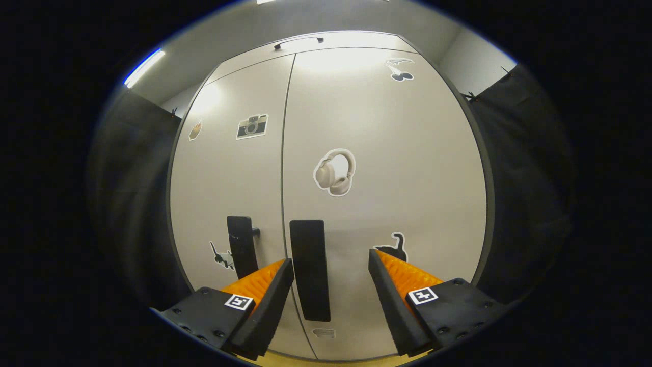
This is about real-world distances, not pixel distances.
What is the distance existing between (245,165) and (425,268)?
0.872ft

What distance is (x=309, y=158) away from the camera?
0.181m

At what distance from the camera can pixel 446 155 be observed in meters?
0.156

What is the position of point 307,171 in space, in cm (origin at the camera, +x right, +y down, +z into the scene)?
(-2.2, -2.0, 17.9)

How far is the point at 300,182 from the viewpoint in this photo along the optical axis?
0.179 meters

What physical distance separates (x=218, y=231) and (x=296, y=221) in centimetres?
14.1

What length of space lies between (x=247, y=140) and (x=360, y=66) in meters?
0.223

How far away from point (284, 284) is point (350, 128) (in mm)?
191

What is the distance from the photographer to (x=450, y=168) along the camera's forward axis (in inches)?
6.04

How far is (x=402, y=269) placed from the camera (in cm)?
9.7

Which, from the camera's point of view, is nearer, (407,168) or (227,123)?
(407,168)

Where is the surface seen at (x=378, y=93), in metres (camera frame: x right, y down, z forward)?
(0.071, -0.146, 0.181)

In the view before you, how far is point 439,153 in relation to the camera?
0.518ft

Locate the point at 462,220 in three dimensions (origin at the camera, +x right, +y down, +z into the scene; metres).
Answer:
(0.163, 0.045, 0.143)

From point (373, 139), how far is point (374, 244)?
0.132 m

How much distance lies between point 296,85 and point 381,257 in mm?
274

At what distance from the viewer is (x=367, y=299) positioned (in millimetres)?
149

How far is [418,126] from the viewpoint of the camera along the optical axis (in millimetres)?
166

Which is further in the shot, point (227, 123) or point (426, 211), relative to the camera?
point (227, 123)

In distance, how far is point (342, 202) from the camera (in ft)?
0.555

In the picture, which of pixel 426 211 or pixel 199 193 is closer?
pixel 426 211
